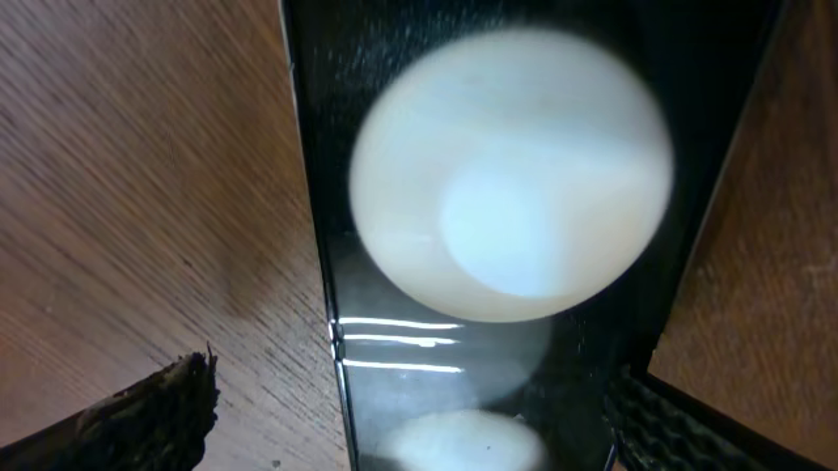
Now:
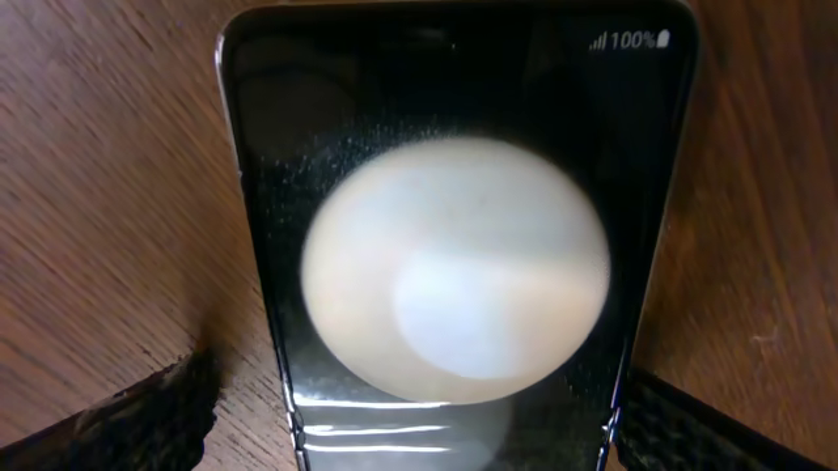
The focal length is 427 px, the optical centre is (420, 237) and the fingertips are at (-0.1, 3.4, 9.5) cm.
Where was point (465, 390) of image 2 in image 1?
[508, 308]
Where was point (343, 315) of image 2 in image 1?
[390, 223]
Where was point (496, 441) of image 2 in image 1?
[534, 363]
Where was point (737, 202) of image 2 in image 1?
[812, 116]
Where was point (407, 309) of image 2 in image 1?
[454, 217]
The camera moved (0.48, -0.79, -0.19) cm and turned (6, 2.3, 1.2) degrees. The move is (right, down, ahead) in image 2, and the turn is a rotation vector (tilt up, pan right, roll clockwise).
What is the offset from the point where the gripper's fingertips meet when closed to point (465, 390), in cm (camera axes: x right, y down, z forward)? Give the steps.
In image 1: (508, 308)
Lens distortion: small
With the camera's turn undone = (508, 308) rotated by (-6, -2.3, -1.2) degrees = (494, 352)
Shift in y = 352 - 390 = -38 px
Pixels from centre = 352 - 237 = 115 px
Depth = (focal length * move down - pixels from centre * move ahead) / shift = (427 * (-0.79) - 115 * (-0.19)) / (-38) = (-337.33 - (-21.85)) / (-38) = -315.48 / (-38) = 8.3 cm
Right of the camera = (x - centre x) * depth / focal length = (465 - 420) * 8.3 / 427 = 0.9 cm
Down from the camera = (y - centre y) * depth / focal length = (390 - 237) * 8.3 / 427 = 3.0 cm
From the fingertips = (right, down, depth) - fingertips = (0.9, 3.0, 8.3) - (-0.1, 3.4, 9.5) = (1.0, -0.4, -1.2) cm
Between the fingers? yes
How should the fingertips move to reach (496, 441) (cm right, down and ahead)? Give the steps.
In image 1: (534, 363)
Lens distortion: small
With the camera's turn undone = (534, 363) rotated by (-6, -2.3, -1.2) degrees = (523, 409)
Shift in y = 409 - 441 = -32 px
Pixels from centre = 409 - 237 = 172 px
Depth = (focal length * move down - pixels from centre * move ahead) / shift = (427 * (-0.79) - 172 * (-0.19)) / (-32) = (-337.33 - (-32.68)) / (-32) = -304.65 / (-32) = 9.5 cm
Right of the camera = (x - centre x) * depth / focal length = (496 - 420) * 9.5 / 427 = 1.7 cm
Down from the camera = (y - centre y) * depth / focal length = (441 - 237) * 9.5 / 427 = 4.5 cm
From the fingertips = (right, down, depth) - fingertips = (1.7, 4.5, 9.5) - (-0.1, 3.4, 9.5) = (1.8, 1.1, 0.0) cm
Between the fingers? maybe
